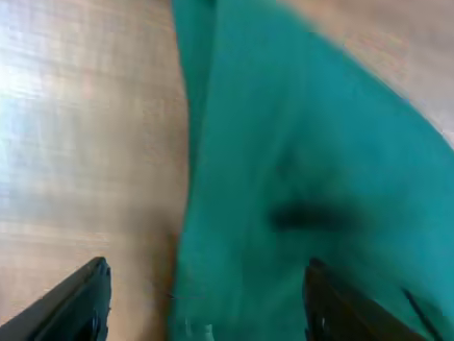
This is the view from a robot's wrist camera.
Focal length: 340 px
lateral correction for the green fabric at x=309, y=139 = Right.
forward gap from the fingertips along the tool axis to the green fabric = 4.0 inches.
